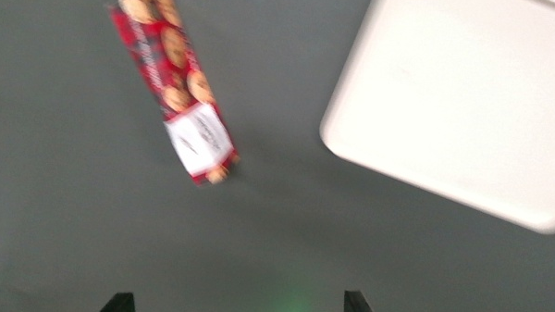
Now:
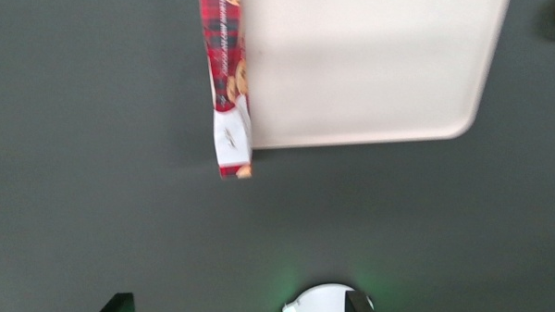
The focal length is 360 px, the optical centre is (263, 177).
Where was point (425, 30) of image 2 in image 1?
[532, 93]
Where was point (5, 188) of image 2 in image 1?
[75, 92]
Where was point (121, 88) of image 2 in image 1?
[239, 38]
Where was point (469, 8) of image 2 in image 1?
out of view
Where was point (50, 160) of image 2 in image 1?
[134, 81]
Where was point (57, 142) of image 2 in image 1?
hidden
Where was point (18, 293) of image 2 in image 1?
[22, 206]
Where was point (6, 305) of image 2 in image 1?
[3, 215]
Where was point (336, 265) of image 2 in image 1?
out of view
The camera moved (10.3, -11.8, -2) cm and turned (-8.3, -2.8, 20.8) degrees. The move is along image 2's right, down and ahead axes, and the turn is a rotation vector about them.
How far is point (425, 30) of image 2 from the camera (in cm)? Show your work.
In image 1: (532, 93)
Lens distortion: small
Corrected for the turn = (532, 93) rotated by (8.3, 2.8, -20.8) degrees = (517, -73)
Shift in y = -73 - 30 = -103 px
Pixels from centre = -73 - 177 = -250 px
Depth = (focal length * move down - pixels from centre * move ahead) / shift = (360 * (-11.8) - (-250) * (-2)) / (-103) = (-4248 - 500) / (-103) = -4748 / (-103) = 46.1 cm
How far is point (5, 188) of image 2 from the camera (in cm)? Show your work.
In image 1: (75, 92)
Lens distortion: small
Corrected for the turn = (75, 92) rotated by (8.3, 2.8, -20.8) degrees = (64, 110)
Shift in y = 110 - 188 = -78 px
Pixels from centre = 110 - 177 = -67 px
Depth = (focal length * move down - pixels from centre * move ahead) / shift = (360 * (-11.8) - (-67) * (-2)) / (-78) = (-4248 - 134) / (-78) = -4382 / (-78) = 56.2 cm
